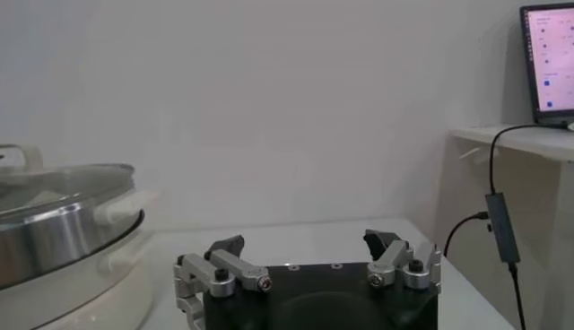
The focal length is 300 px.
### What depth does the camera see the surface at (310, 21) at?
approximately 664 mm

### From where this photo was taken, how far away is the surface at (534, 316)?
approximately 678 mm

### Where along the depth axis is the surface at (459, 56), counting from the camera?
approximately 690 mm

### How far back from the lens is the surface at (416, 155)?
approximately 748 mm

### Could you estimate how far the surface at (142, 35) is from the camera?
approximately 660 mm

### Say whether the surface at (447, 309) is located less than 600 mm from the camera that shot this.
yes

